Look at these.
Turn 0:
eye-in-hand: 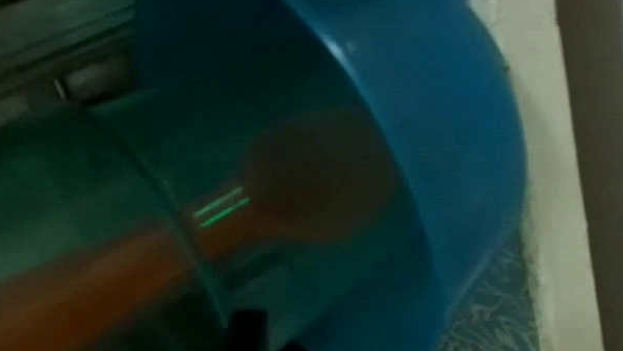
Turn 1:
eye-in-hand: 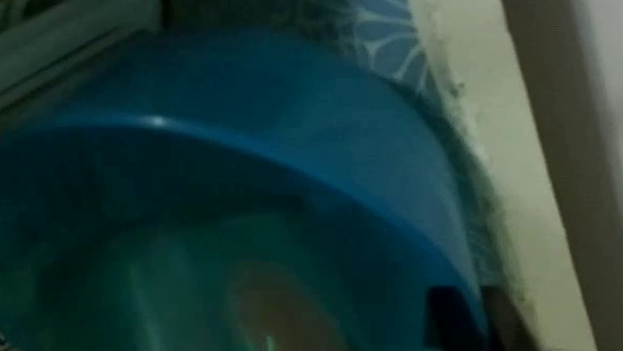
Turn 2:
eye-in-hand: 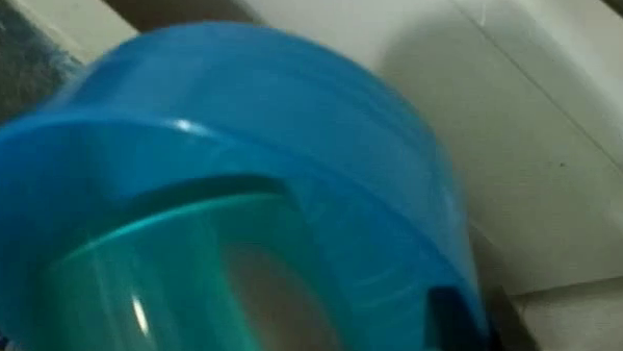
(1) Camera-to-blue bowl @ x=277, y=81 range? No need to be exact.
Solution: Maybe 15 centimetres.
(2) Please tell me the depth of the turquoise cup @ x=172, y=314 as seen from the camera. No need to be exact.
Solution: Looks like 15 centimetres.
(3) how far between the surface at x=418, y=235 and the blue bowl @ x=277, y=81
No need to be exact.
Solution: Around 4 centimetres, point to point.
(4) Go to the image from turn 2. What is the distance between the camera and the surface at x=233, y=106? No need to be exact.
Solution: About 14 centimetres from the camera.
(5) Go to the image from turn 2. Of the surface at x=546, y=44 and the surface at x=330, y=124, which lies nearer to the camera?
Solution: Pretty sure it's the surface at x=330, y=124.
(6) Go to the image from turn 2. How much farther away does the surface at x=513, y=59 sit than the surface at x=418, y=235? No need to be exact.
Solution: 21 centimetres more distance.
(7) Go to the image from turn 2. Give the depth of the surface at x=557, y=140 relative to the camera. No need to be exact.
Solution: That's 38 centimetres.
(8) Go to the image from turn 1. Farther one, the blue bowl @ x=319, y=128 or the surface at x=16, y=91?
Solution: The surface at x=16, y=91 is more distant.
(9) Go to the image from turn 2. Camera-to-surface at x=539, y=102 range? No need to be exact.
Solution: 37 centimetres or so.
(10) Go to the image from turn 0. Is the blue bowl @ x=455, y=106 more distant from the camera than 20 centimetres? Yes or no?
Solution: No.
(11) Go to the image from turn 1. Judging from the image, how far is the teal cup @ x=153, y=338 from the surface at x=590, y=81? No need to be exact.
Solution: My estimate is 19 centimetres.
